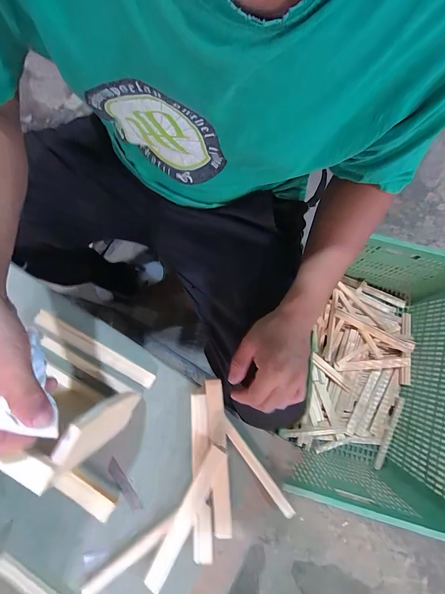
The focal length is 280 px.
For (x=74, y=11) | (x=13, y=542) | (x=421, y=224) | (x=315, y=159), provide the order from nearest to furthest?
(x=74, y=11) → (x=315, y=159) → (x=13, y=542) → (x=421, y=224)

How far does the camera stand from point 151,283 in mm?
989

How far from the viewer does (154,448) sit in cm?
44.6

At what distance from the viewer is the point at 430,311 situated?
836 mm

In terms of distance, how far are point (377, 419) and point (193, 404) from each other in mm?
667

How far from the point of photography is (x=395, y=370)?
859 mm

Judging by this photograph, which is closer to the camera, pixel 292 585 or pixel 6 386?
pixel 6 386

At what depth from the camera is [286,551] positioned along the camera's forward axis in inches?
32.47

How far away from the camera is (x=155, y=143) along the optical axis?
33.9 cm

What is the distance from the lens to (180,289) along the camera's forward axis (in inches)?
39.57

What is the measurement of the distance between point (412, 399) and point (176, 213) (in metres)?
0.82

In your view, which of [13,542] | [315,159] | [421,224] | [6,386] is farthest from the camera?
[421,224]

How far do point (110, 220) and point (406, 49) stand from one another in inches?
17.26

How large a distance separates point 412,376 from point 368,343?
0.15 meters

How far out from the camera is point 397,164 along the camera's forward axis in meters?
0.31

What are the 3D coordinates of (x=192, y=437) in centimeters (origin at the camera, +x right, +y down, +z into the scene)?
(-4.5, 21.3, 42.4)

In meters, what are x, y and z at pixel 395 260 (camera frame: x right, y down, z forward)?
(0.485, -0.103, 0.783)

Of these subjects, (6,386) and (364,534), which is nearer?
(6,386)

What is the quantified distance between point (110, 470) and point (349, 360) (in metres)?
0.68

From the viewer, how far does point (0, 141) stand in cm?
29.5

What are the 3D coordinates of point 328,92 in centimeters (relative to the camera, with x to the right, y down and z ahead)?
(8.3, -16.1, 22.0)

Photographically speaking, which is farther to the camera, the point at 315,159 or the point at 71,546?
the point at 71,546

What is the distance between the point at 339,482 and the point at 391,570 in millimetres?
423
